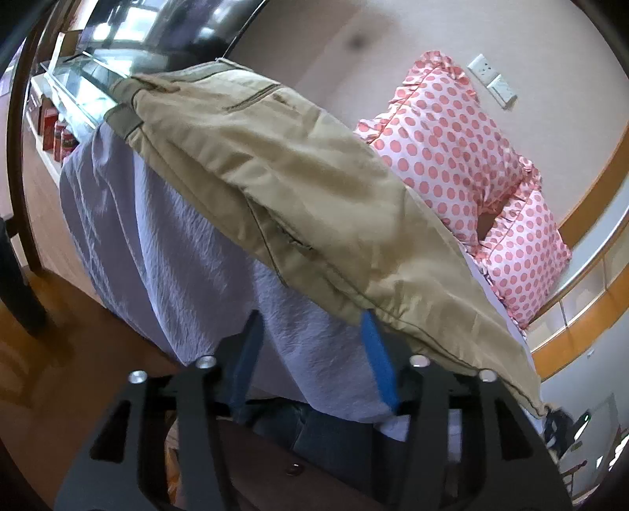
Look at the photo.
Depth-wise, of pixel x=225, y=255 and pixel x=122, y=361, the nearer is pixel x=225, y=255.
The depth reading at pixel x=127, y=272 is 212 millimeters.
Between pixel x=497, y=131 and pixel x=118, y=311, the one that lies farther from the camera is pixel x=497, y=131.
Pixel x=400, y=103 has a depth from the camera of 512 millimeters.
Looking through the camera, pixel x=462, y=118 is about 477 millimeters away.
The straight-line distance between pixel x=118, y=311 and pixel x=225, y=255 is 240 millimeters.
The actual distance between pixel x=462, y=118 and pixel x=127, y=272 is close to 767 millimeters.
